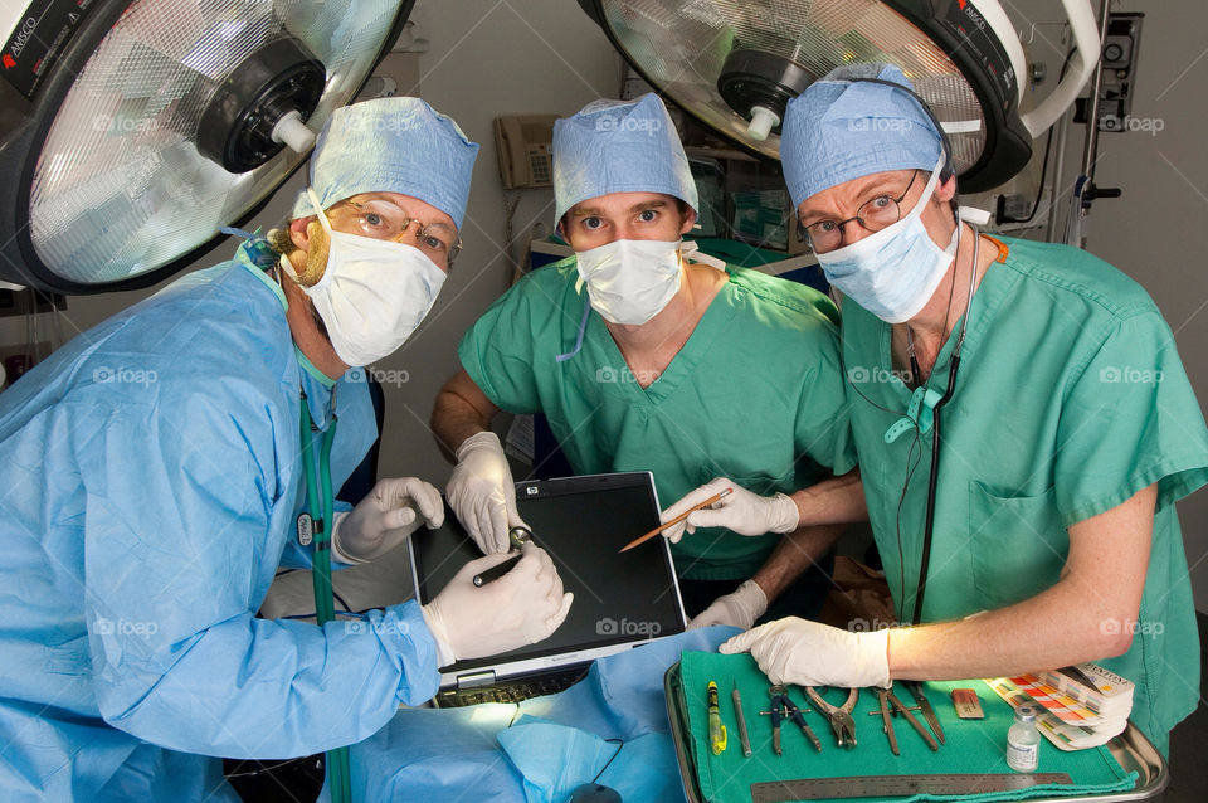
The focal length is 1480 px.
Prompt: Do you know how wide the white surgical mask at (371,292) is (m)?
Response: ~0.167m

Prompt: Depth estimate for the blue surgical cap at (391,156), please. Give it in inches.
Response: ~73.4in

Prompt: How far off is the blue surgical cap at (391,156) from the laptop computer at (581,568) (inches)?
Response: ~23.1in

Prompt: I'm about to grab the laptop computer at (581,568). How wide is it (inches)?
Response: ~13.6in

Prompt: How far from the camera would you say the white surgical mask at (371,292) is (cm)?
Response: ~185.9cm

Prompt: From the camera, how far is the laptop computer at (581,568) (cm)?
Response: ~196.5cm

